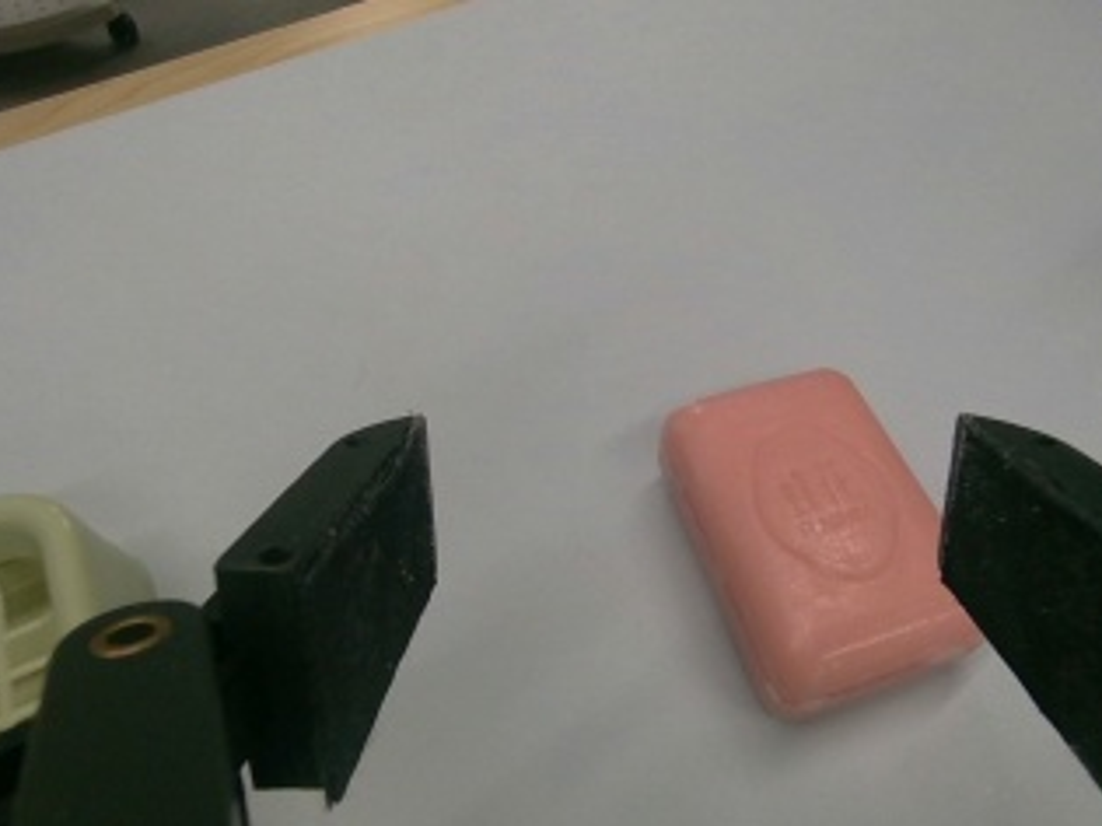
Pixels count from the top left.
<question>Width of the soap please. Measure in cm.</question>
<answer>About 5.4 cm</answer>
